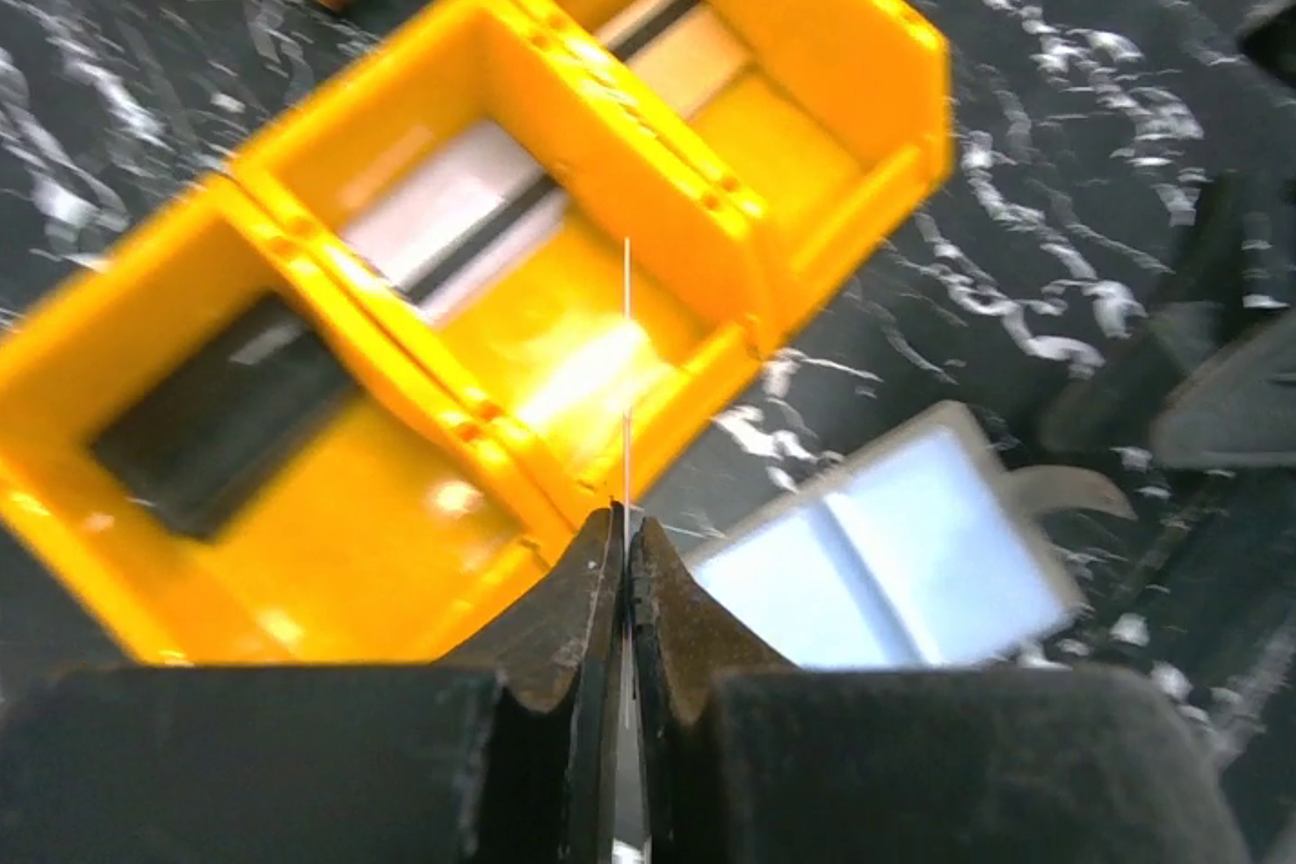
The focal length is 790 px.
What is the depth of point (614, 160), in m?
0.304
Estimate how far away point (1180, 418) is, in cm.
21.3
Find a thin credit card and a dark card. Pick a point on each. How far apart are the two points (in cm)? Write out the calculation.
Thin credit card: pixel (627, 356), depth ≈ 34.9 cm
Dark card: pixel (218, 438), depth ≈ 30.4 cm
Gap across the image ≈ 16.3 cm
Depth gap = 34.9 − 30.4 = 4.5 cm
Straight-line distance = √(gap across the image² + depth gap²) = √(16.3² + 4.5²) = 16.9 cm
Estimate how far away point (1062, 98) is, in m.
0.416
